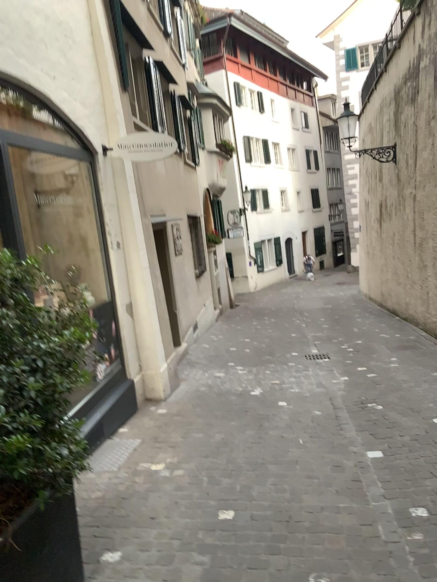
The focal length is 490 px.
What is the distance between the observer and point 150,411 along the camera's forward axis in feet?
16.3

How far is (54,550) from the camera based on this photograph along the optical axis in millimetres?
1984

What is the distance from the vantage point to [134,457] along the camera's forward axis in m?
3.75

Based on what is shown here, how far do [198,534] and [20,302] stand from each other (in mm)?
1619

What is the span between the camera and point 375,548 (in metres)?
2.44

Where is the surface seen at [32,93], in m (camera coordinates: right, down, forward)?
(-1.38, -1.45, 3.58)

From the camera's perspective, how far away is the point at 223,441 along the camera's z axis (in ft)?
13.0

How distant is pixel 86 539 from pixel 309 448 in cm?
179

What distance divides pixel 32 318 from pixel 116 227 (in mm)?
3154

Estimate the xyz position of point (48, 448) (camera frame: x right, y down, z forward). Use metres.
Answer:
(-0.64, 0.59, 1.81)

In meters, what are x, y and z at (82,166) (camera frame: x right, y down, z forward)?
(-1.32, -1.18, 4.66)

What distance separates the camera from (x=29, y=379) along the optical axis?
1715 mm

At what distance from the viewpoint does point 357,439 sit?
384 centimetres

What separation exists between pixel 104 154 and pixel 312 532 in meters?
3.84

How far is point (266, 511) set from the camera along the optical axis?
2834mm

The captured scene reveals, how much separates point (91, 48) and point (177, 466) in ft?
12.9

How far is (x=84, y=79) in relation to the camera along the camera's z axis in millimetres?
4508

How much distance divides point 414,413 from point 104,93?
4.28 meters
